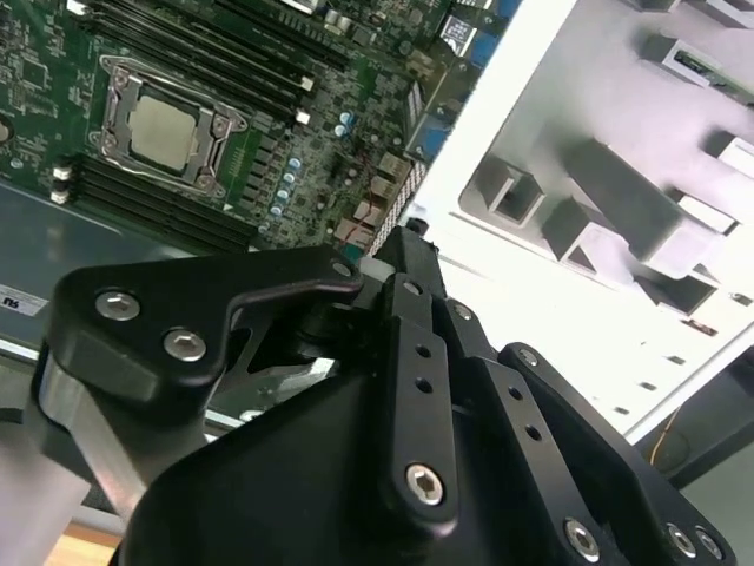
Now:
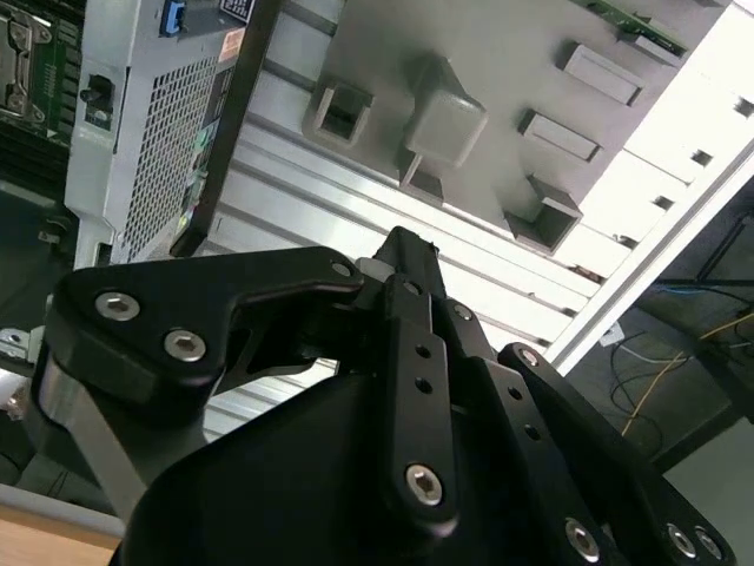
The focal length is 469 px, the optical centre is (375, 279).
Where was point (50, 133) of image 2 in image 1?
[226, 207]
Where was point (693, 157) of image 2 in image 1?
out of view
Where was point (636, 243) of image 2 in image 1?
[750, 301]
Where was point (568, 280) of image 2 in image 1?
[681, 332]
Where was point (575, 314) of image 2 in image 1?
[683, 362]
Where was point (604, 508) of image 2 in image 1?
on the gripper
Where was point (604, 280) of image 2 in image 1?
[716, 332]
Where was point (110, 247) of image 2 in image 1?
hidden
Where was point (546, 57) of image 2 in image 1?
[694, 143]
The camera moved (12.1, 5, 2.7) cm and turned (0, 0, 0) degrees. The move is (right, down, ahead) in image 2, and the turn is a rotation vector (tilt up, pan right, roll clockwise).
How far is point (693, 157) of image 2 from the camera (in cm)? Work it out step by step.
Same point in image 1: out of view, so can't triangulate
Estimated depth ≈ 34.7 cm
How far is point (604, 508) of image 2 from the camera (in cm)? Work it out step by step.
Same point in image 1: it moves with the camera, so can't triangulate
Estimated depth ≈ 9.2 cm
